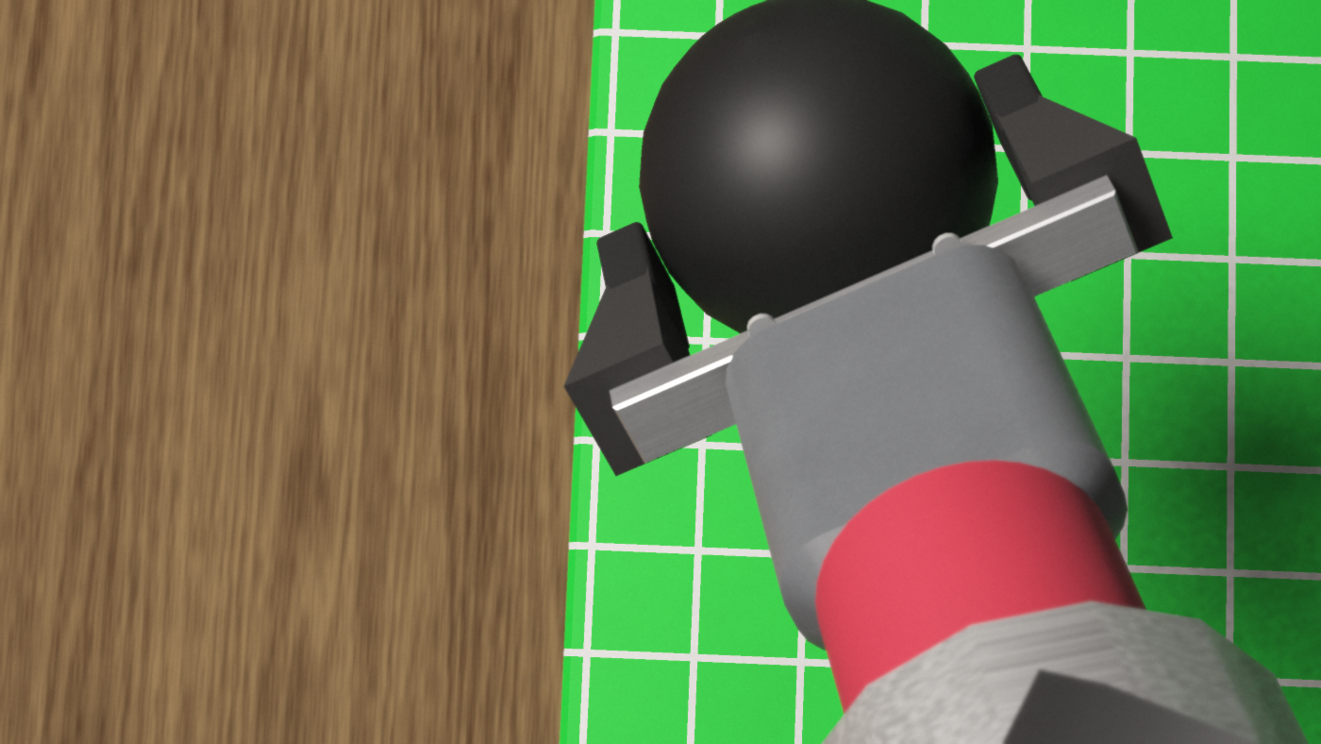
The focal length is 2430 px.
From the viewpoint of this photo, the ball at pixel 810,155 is 425 millimetres away.
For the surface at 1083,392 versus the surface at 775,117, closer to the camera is the surface at 775,117.
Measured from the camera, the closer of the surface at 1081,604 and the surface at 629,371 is the surface at 1081,604.
